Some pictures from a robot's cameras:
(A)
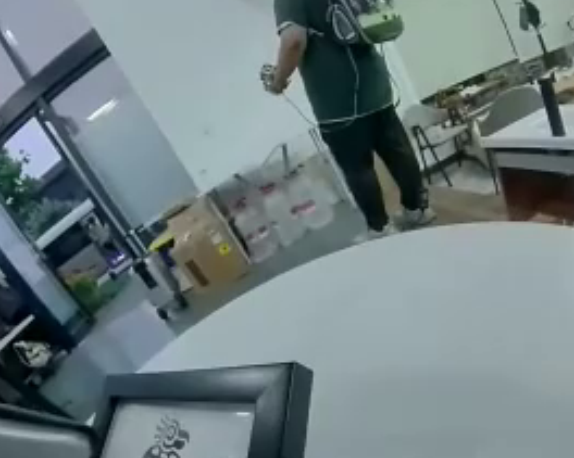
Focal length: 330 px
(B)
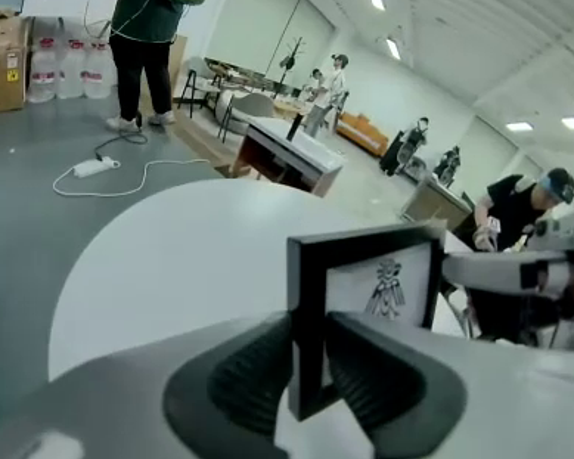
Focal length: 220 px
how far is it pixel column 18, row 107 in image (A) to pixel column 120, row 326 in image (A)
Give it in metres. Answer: around 2.70 m
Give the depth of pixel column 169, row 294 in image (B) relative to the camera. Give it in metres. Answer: around 0.20 m
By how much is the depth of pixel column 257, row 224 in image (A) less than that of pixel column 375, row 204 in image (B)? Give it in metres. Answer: 0.49 m
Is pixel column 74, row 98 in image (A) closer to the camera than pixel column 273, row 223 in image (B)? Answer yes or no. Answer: no
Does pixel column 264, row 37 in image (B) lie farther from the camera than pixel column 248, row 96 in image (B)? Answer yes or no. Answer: yes
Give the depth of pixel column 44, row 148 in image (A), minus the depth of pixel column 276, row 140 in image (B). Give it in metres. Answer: 2.05 m
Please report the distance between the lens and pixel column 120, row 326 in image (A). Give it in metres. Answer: around 3.32 m
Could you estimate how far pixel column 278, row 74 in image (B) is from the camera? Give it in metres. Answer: around 4.24 m
